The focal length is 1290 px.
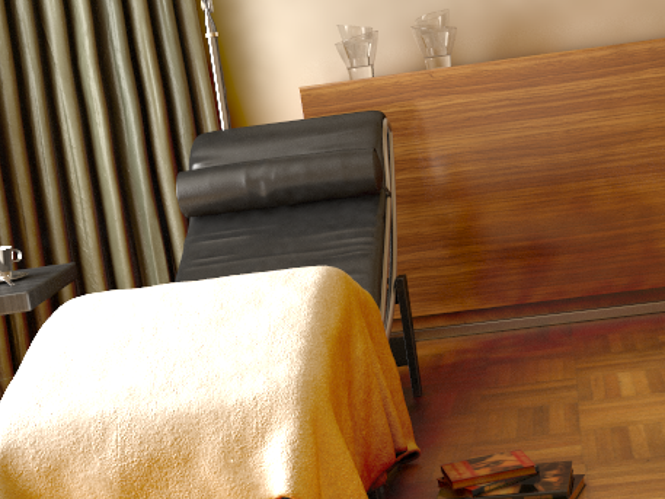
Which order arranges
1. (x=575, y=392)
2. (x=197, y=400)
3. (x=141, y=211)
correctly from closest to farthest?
1. (x=197, y=400)
2. (x=575, y=392)
3. (x=141, y=211)

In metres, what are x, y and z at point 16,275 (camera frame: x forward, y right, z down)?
(3.27, -0.77, 0.06)

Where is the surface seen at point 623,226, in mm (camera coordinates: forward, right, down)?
(4168, 958, -77)

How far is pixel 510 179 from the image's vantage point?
13.8 feet

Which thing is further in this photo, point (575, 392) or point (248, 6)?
point (248, 6)

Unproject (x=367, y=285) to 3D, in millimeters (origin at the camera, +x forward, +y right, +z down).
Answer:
(3298, 91, 93)

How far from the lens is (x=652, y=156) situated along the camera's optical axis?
412cm

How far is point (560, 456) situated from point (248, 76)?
236 cm

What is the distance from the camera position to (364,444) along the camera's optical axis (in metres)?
2.60

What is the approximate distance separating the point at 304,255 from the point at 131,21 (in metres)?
1.38

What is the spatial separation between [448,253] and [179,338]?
192 cm

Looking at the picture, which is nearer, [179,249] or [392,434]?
[392,434]

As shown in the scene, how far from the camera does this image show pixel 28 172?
4254 millimetres

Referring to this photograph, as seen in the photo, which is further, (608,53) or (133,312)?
(608,53)

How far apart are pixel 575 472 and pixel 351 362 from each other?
0.55 meters

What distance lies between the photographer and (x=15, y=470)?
2.33m

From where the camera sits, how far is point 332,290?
258 cm

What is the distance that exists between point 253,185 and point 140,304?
3.23 feet

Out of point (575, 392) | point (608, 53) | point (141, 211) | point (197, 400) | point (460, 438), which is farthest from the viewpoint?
point (141, 211)

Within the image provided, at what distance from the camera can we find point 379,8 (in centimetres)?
464

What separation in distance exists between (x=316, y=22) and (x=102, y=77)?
2.62 feet

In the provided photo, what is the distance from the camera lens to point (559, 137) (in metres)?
4.16

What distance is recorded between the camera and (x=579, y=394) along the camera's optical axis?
3.32 meters
